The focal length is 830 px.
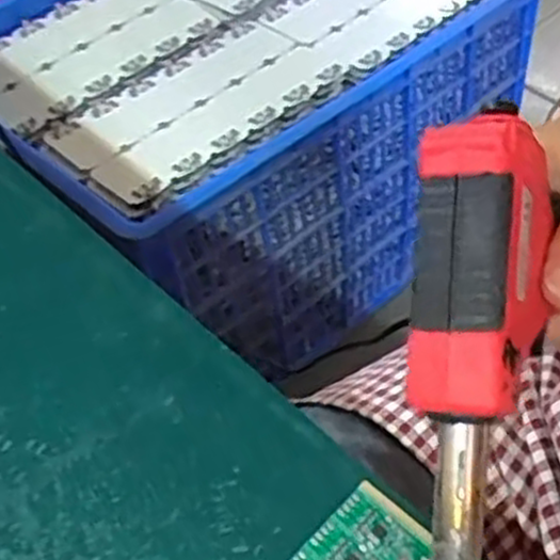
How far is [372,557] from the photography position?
0.913 feet

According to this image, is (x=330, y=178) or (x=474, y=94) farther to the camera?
(x=474, y=94)

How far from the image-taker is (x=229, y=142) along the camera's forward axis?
0.873 metres

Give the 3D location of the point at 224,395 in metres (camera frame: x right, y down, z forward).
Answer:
(-0.021, 0.045, 0.328)

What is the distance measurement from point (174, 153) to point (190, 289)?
147 millimetres

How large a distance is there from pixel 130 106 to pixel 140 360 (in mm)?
641

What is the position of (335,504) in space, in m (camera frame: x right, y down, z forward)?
(0.020, 0.079, 0.293)

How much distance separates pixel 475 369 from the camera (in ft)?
0.704

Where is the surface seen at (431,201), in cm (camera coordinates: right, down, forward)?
(4.2, -2.2, 22.9)

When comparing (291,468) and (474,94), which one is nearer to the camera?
(291,468)

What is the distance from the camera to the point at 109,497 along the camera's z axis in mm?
310

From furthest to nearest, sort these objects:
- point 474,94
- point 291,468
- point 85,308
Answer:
point 474,94 → point 85,308 → point 291,468

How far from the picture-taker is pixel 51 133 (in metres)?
0.917

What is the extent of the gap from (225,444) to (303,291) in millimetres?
753

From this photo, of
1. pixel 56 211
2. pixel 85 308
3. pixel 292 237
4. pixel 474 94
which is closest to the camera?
pixel 85 308

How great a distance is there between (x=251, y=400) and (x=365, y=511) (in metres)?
0.065

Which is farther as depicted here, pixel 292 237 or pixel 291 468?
pixel 292 237

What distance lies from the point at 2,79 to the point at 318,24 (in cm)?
37.0

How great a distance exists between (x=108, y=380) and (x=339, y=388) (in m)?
0.152

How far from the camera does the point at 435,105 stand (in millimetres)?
1056

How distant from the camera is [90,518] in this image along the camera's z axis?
306 mm

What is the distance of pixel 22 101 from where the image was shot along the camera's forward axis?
3.223 ft

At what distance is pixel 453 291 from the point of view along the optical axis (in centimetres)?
22.1
